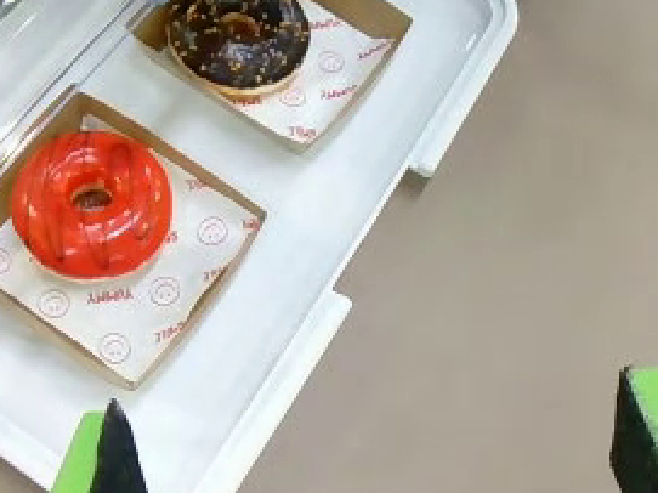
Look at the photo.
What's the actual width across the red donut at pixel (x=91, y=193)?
9.1cm.
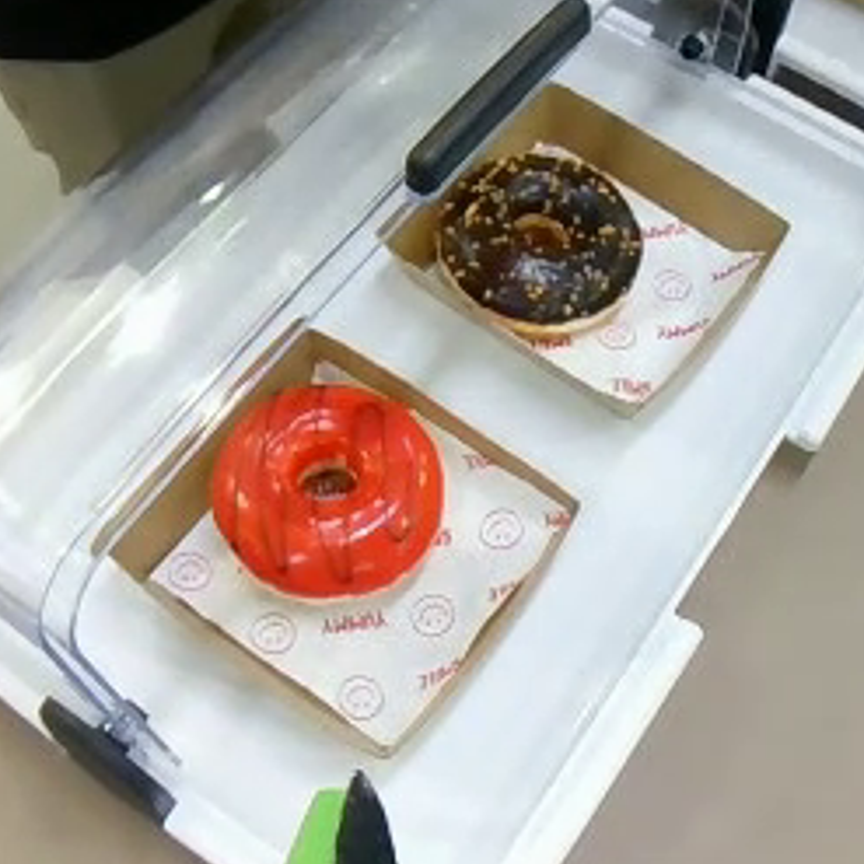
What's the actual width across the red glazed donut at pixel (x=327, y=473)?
9.1cm.
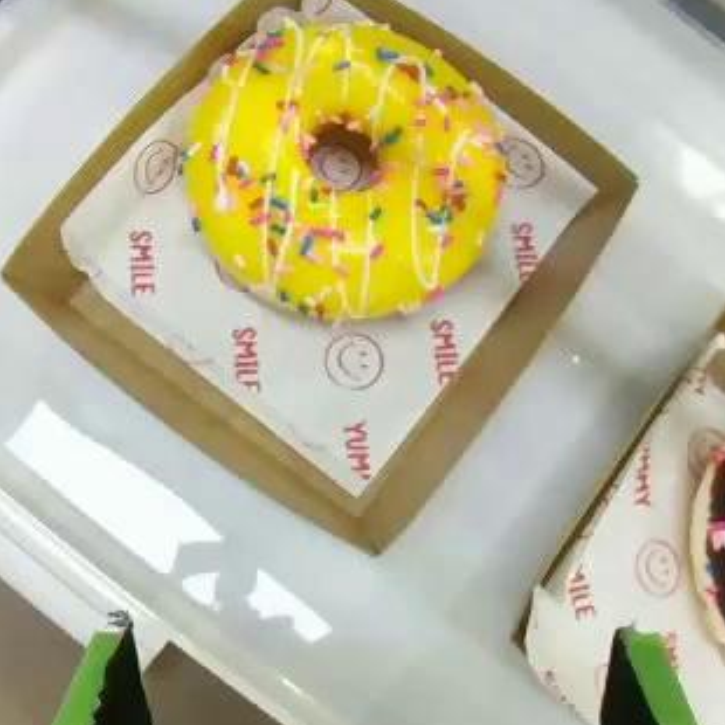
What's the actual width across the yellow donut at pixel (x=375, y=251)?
9.1cm.
